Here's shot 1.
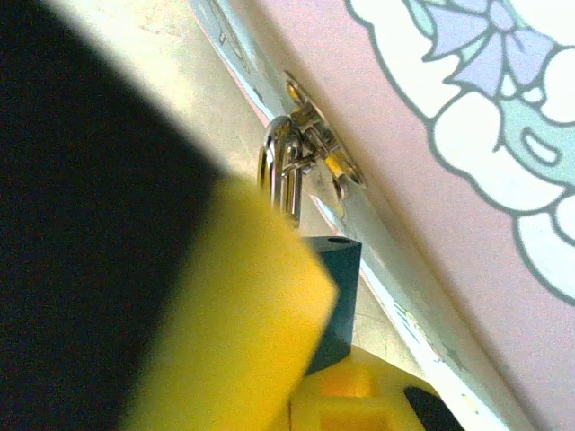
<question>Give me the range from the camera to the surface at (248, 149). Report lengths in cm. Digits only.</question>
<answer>13</answer>
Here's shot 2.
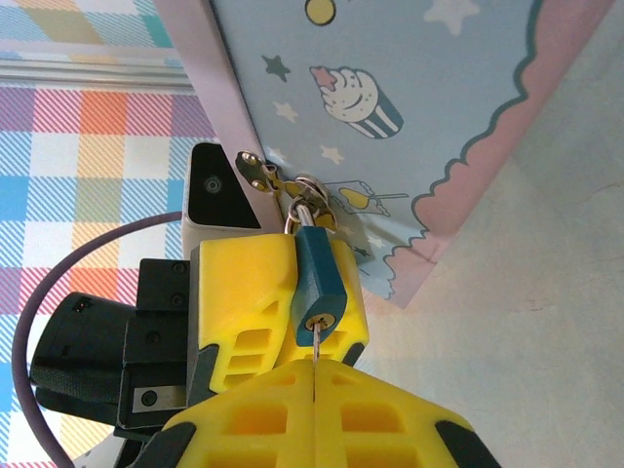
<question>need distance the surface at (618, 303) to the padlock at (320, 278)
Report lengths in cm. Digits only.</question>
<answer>12</answer>
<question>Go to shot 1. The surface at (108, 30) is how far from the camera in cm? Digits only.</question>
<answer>13</answer>
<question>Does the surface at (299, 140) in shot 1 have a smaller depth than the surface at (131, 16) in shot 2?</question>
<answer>Yep.</answer>
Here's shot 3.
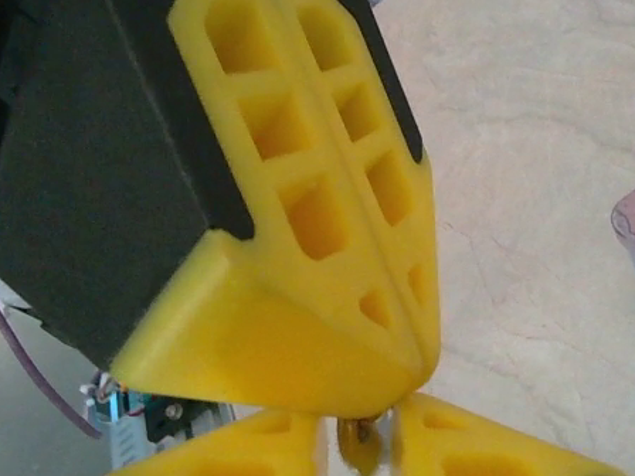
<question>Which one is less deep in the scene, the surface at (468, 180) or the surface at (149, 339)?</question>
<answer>surface at (149, 339)</answer>
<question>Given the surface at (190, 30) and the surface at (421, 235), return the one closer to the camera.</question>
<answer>surface at (190, 30)</answer>
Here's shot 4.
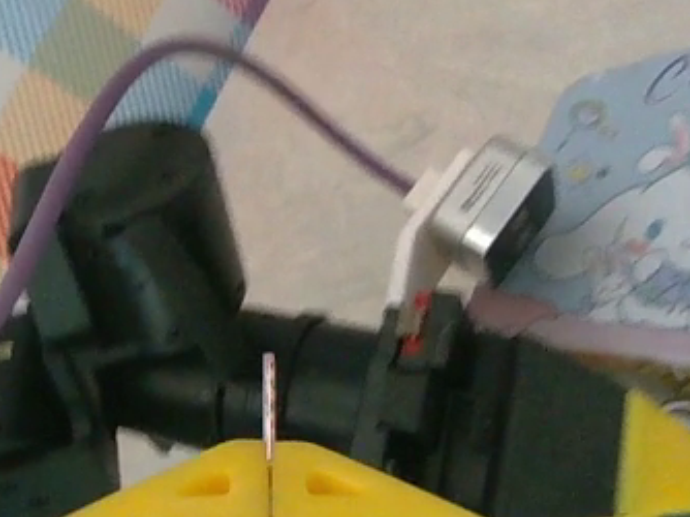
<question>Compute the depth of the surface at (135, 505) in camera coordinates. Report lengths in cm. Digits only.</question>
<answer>8</answer>
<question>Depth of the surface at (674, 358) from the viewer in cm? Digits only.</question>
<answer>25</answer>
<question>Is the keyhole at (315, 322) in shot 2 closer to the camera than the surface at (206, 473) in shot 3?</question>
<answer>Nope.</answer>
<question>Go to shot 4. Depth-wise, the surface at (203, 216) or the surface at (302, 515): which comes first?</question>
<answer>surface at (302, 515)</answer>
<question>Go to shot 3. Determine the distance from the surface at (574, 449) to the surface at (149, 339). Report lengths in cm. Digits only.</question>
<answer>30</answer>
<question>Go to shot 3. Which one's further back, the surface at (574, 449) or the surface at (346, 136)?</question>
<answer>surface at (574, 449)</answer>
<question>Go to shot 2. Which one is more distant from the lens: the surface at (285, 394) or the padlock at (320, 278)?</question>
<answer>padlock at (320, 278)</answer>
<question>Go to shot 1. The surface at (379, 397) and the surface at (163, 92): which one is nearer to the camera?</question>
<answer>surface at (379, 397)</answer>
